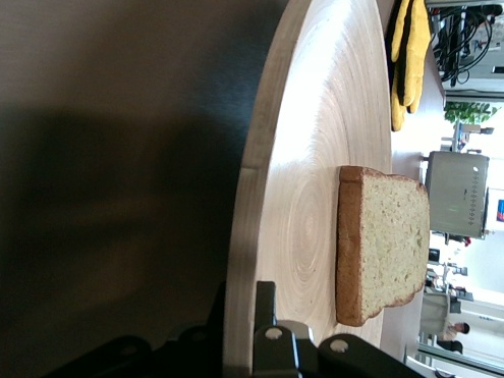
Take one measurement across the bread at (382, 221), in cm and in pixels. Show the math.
Actual size: about 10.3 cm
Edges: (381, 309), (384, 174)
Apparent size = sqrt((384 - 381)^2 + (309 - 174)^2) = 135 px
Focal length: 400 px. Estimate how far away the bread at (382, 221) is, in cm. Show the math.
Depth = focal length * actual size / apparent size = 400 * 10.3 / 135 = 30.5 cm
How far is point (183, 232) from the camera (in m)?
0.171
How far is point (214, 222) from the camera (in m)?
0.192
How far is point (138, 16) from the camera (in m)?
0.137
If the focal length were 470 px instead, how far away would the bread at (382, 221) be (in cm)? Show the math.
Depth = focal length * actual size / apparent size = 470 * 10.3 / 135 = 35.9 cm
